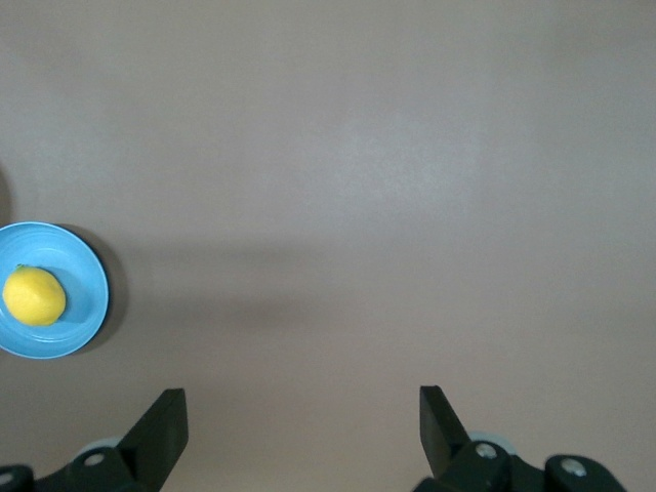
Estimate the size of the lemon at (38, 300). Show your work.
Physical span ≈ 8.4 cm
Edges: (11, 273), (56, 319)
Apparent span = sqrt((56 - 11)^2 + (319 - 273)^2) = 64 px
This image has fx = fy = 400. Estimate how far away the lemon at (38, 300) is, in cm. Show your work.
Distance = focal length * physical span / apparent span = 400 * 8.4 / 64 = 52.5 cm
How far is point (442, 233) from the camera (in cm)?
58.0
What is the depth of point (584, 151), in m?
0.568
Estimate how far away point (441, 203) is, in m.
0.575
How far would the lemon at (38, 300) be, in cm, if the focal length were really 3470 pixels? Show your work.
Distance = focal length * physical span / apparent span = 3470 * 8.4 / 64 = 455.4 cm
